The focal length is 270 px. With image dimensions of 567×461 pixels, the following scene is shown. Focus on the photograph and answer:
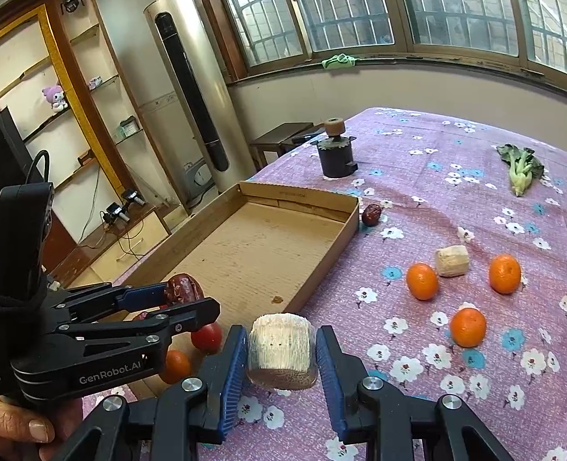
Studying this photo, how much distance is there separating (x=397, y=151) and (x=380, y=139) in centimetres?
7.3

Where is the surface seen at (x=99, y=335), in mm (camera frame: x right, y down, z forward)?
(-102, 55, 115)

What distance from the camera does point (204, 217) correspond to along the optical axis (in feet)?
1.260

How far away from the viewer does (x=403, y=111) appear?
64.5 centimetres

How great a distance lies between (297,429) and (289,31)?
6.978 ft

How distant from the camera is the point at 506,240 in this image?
23.6 centimetres

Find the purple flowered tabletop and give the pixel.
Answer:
(514,429)

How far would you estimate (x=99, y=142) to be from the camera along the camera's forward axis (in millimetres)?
1541

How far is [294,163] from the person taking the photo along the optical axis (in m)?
0.498

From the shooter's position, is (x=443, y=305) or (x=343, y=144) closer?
(x=443, y=305)

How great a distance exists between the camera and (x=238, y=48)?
70.39 inches

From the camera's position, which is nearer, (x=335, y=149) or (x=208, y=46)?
(x=335, y=149)

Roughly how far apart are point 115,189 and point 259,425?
208.0cm

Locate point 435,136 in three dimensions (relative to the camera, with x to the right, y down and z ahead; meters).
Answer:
(0.323, -0.212, 0.492)

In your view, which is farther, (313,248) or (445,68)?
(445,68)

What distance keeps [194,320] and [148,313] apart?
0.031m

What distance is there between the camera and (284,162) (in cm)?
52.0

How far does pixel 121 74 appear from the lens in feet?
4.715
